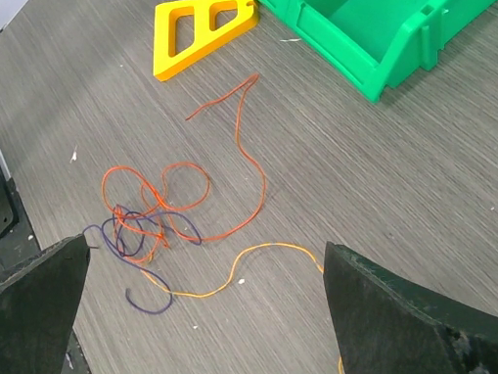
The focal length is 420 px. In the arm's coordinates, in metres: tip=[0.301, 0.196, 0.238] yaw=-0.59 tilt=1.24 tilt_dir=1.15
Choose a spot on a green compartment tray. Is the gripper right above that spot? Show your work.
Green compartment tray: at (378, 15)
Where the gripper would land: (334, 302)
Offset right in the picture ≈ 0.064 m
Offset up in the picture ≈ 0.251 m
Picture right, in the arm's axes = (cos(yaw), sin(yaw)) = (cos(-0.59), sin(-0.59)) = (0.831, -0.556)
Picture up, in the arm's axes = (-sin(yaw), cos(yaw)) = (0.556, 0.831)
Move = offset right × picture right + offset up × picture up = 0.064 × (0.831, -0.556) + 0.251 × (0.556, 0.831) = (0.193, 0.173) m
Target = tip + move = (0.301, 0.196) + (0.193, 0.173) = (0.494, 0.369) m
Distance to move = √(0.193² + 0.173²) = 0.259 m
Lined up (within 0.02 m)? 0.259 ≥ 0.02, so no
